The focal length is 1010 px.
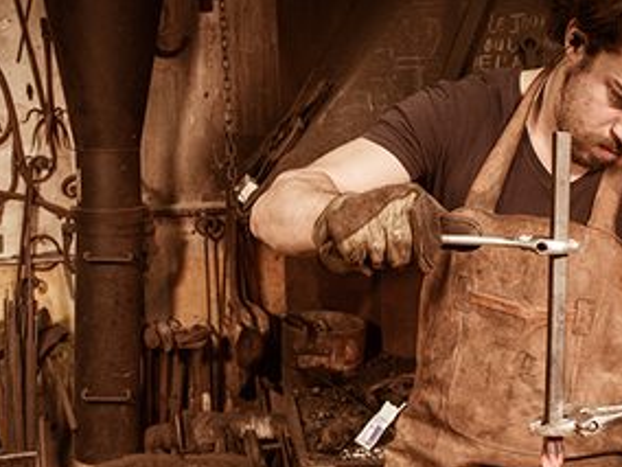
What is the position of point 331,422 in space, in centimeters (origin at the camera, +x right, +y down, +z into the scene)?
(7, 61, 322)

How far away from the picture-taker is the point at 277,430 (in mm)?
3524

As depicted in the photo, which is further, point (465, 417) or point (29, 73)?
point (29, 73)

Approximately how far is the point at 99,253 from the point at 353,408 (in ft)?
3.71

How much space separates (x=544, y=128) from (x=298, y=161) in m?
1.42

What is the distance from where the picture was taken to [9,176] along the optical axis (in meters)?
4.14

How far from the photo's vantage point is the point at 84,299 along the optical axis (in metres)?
3.78

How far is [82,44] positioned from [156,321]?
122 centimetres

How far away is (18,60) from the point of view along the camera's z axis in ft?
13.4

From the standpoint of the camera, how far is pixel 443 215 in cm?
160

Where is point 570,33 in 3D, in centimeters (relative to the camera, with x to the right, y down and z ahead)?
(53, -40, 211)

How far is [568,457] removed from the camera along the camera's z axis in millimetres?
2193

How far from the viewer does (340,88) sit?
3565mm

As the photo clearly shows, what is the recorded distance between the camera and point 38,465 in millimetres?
4152

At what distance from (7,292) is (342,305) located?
140 centimetres

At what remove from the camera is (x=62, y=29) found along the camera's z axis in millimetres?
3620

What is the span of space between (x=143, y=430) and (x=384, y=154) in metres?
2.35

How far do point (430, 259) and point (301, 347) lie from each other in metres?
2.27

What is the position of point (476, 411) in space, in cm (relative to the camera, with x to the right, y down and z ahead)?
(36, 38, 218)

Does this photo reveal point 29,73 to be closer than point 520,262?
No

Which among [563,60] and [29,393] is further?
[29,393]
